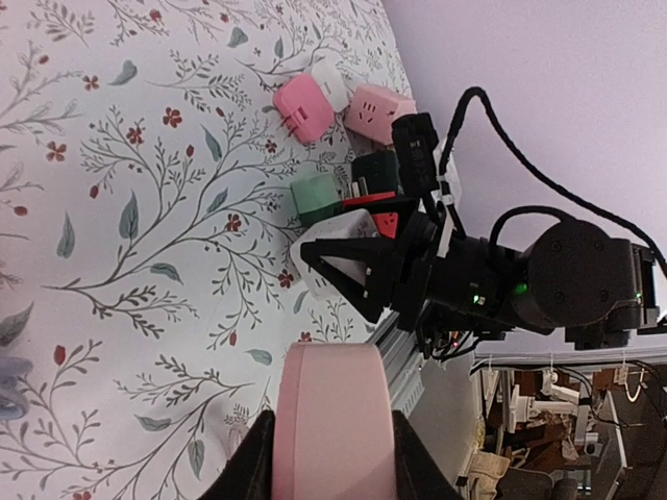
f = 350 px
- depth to the surface at (408,152): 225 millimeters
- the surface at (499,385) distance from the surface at (537,46): 1114 millimeters
- the surface at (499,385) z distance from camera: 1143 millimeters
- distance from the surface at (621,338) to the surface at (332,467): 257 millimeters
- the surface at (332,467) depth value: 69 millimeters
